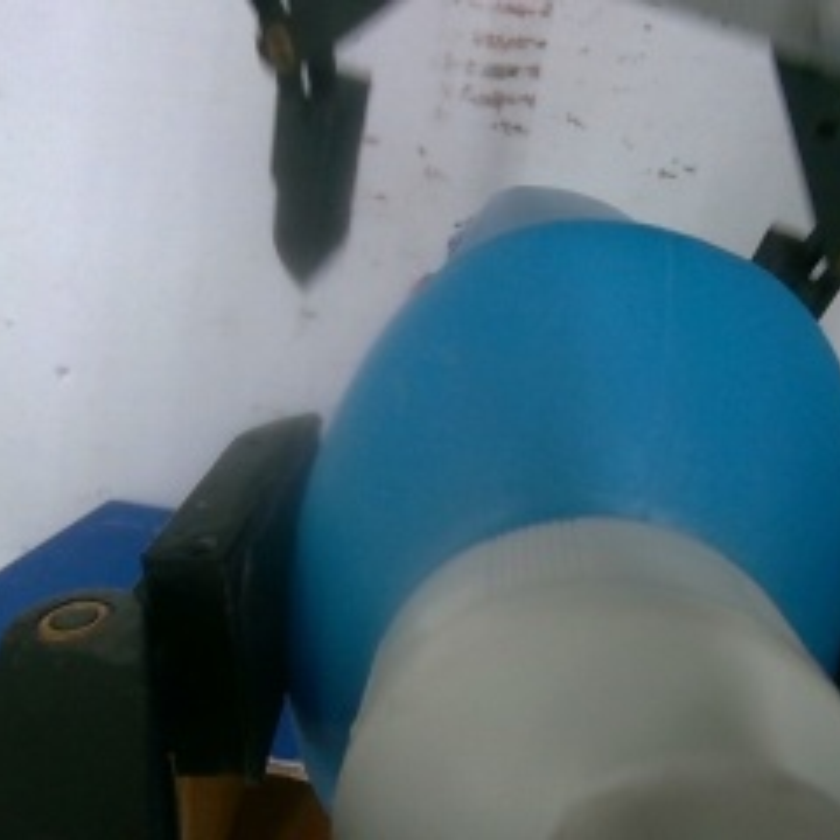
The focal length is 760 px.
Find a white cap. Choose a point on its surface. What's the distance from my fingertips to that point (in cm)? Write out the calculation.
Where the fingertips would meet: at (524, 464), depth ≈ 11.2 cm
White cap: at (600, 701), depth ≈ 4.8 cm
Ahead = object depth - fingertip depth = 4.8 - 11.2 = -6.4 cm
Right of the fingertips ≈ -0.1 cm
Down from the fingertips ≈ 1.1 cm
Straight-line distance = √(ahead² + right² + down²) = √((-6.4)² + (-0.1)² + 1.1²) = 6.5 cm
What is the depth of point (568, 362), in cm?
7.1
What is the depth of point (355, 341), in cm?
34.4
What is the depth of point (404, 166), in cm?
32.4
